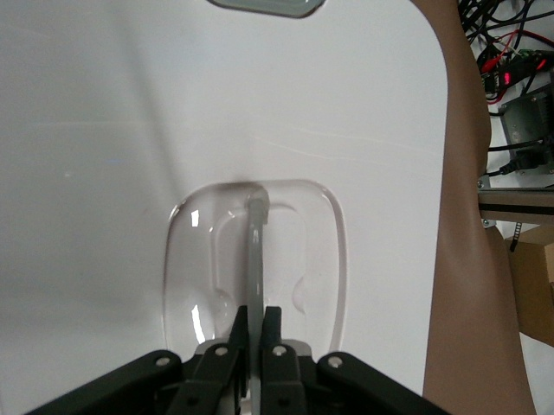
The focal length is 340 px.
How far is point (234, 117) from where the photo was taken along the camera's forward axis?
0.150m

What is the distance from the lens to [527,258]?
52.0 centimetres

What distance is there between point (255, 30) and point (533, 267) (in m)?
0.574

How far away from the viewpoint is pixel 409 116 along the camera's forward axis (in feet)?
0.570

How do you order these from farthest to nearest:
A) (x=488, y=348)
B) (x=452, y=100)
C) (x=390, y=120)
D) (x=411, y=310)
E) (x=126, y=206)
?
(x=488, y=348)
(x=452, y=100)
(x=411, y=310)
(x=390, y=120)
(x=126, y=206)

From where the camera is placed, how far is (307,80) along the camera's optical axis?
158 millimetres

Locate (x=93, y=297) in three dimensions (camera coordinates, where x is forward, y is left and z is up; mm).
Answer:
(145, 81, -38)

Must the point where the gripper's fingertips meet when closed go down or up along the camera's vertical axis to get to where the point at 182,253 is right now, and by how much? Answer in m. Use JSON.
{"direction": "up", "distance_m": 0.043}

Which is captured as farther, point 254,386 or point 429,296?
point 429,296

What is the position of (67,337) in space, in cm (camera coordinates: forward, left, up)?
(14.4, 9.2, -5.5)

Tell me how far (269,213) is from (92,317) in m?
0.091

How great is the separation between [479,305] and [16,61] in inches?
24.01

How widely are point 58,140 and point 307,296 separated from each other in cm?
13.2

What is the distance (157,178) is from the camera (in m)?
0.145

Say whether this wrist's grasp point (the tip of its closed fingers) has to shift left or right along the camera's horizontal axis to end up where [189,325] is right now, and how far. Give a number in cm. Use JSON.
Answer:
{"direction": "left", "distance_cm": 3.3}

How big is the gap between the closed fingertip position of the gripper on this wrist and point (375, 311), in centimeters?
7.0

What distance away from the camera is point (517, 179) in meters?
0.525

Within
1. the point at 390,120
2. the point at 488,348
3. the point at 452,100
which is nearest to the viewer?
the point at 390,120

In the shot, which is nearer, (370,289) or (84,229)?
(84,229)

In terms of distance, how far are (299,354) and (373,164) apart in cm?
10.0

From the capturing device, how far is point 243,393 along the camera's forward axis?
4.79 inches

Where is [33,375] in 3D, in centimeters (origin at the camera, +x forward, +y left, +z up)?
(13.8, 10.2, -6.8)

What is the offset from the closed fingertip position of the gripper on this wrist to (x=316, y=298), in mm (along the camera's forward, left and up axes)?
(15, -30, 16)

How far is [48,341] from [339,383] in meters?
0.123

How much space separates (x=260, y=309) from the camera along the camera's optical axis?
129 mm

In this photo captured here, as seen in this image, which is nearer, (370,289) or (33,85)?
(33,85)

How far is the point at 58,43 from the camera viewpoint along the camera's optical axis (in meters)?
0.121
